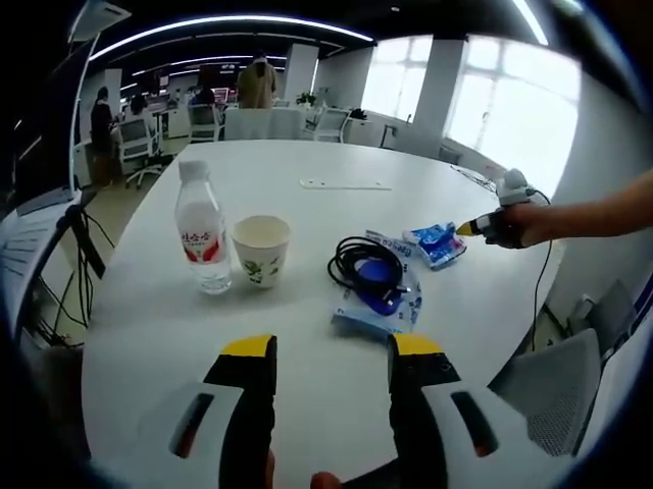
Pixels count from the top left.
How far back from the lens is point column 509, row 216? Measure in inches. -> Approx. 11.6 in
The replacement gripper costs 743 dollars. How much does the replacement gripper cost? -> 743 dollars
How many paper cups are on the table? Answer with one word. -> One
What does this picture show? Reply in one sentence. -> A yellow-tipped gripper faces a white table holding a plastic bottle, a paper cup, a coiled black cable and blue-and-white packets, while an arm reaches in from the right with another gripper in an office.
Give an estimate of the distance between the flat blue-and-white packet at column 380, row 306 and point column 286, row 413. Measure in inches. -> Approx. 7.0 in
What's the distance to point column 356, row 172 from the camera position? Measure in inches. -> Approx. 28.8 in
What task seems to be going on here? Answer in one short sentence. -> Someone seems to be using a hand-held gripper to pick up or move a blue packet on the table.
